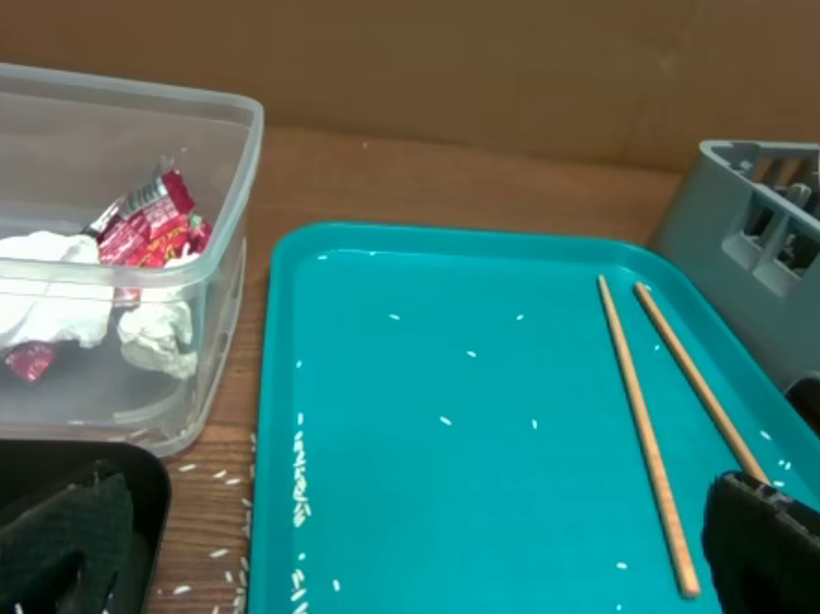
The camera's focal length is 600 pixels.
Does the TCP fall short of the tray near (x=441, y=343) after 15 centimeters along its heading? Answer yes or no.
yes

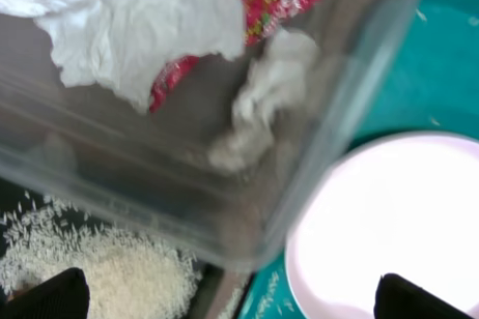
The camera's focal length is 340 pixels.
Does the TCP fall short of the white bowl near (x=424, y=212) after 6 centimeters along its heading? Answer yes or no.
yes

